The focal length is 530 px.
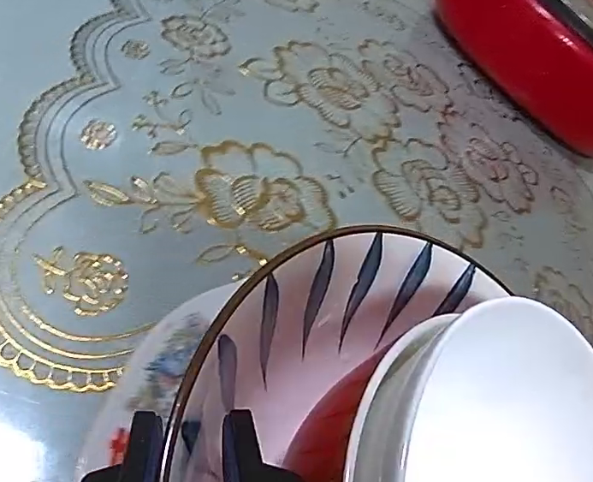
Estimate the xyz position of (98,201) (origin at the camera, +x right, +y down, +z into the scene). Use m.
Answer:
(-0.095, -0.020, 0.242)

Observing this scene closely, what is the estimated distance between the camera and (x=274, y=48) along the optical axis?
402 mm

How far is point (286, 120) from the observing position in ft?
1.139

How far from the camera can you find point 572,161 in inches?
23.05

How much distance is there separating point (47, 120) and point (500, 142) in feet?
1.363

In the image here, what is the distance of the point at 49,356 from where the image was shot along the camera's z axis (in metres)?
0.188

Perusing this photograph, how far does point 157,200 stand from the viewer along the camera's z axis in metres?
0.259

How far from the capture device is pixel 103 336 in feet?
0.671

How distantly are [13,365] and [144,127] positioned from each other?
0.157 m

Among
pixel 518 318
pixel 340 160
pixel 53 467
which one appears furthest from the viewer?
pixel 340 160

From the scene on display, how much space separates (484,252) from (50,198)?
290 mm

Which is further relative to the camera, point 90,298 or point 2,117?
point 2,117

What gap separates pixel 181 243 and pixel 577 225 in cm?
41.6

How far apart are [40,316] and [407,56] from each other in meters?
0.446

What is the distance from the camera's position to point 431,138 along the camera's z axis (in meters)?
0.428

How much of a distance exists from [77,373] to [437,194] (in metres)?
0.283

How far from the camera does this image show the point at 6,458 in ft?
0.518

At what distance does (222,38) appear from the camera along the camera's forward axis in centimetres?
38.0

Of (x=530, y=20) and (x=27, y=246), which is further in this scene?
(x=530, y=20)

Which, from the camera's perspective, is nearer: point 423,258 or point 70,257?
point 423,258

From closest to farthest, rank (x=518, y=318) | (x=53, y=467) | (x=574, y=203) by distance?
(x=518, y=318) < (x=53, y=467) < (x=574, y=203)

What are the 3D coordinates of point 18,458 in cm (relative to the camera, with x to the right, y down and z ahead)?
(-9.9, 7.9, 16.0)

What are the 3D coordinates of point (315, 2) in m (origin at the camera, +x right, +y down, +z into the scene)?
(0.027, -0.241, 0.497)
